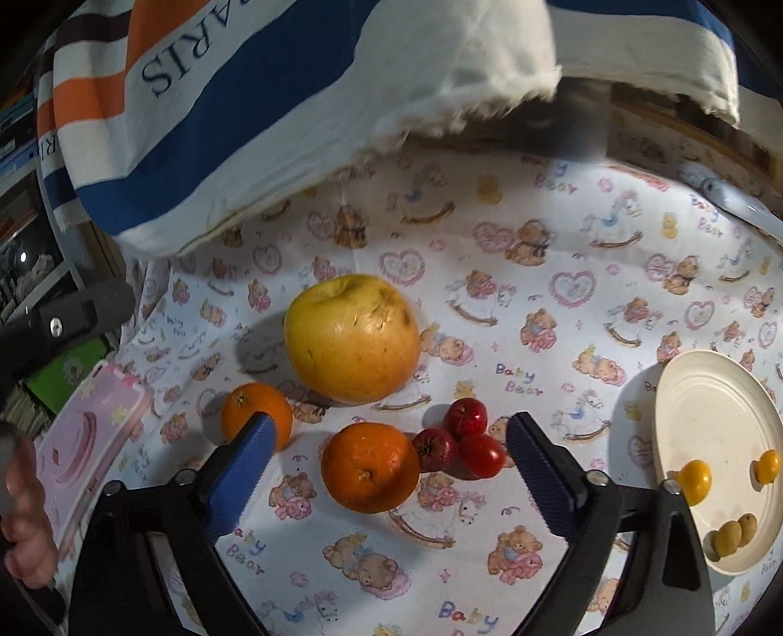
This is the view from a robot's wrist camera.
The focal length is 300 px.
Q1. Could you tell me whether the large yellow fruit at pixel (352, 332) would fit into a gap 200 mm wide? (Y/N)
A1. Y

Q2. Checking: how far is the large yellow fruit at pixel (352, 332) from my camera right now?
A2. The depth is 164 mm.

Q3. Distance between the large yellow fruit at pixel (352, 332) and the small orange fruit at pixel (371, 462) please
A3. I'd say 70 mm.

